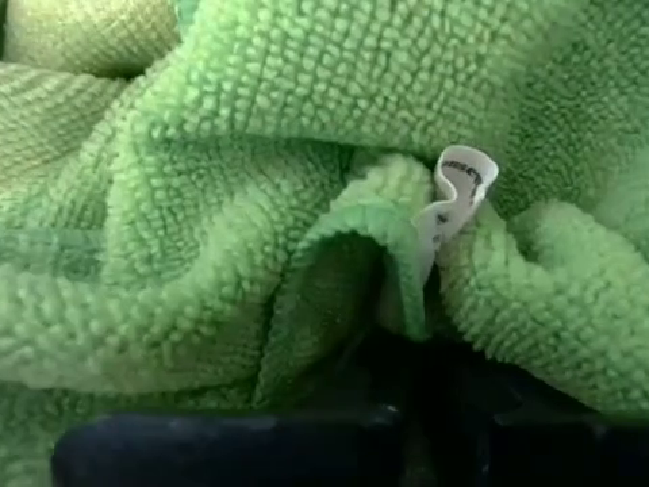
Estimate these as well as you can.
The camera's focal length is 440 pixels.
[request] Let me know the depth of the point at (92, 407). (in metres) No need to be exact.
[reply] around 0.09 m
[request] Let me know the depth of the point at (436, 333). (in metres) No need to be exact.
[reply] around 0.08 m
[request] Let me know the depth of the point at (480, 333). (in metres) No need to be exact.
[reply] around 0.07 m
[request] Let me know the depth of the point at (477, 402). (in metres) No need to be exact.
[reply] around 0.06 m
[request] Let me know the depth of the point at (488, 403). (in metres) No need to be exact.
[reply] around 0.06 m
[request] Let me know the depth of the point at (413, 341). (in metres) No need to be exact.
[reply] around 0.08 m
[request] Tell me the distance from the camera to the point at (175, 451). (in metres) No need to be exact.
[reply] around 0.04 m
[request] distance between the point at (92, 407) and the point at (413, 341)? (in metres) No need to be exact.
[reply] around 0.06 m
